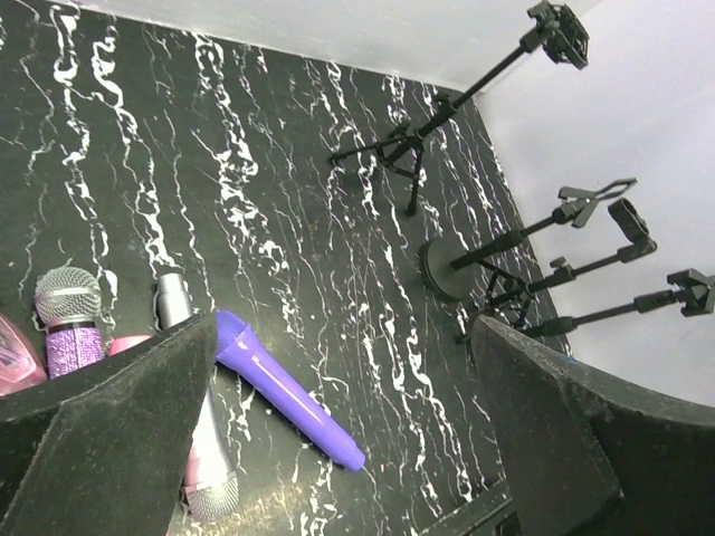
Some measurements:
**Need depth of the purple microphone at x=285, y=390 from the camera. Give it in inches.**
18.1 inches.

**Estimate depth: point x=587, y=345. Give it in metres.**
0.835 metres.

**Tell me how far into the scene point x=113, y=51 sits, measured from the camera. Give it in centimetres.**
51.5 centimetres.

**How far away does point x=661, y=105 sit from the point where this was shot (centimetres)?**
71.6 centimetres.

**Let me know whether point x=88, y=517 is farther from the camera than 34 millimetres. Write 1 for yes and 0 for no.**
1

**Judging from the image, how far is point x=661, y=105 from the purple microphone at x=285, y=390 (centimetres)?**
75.4 centimetres.

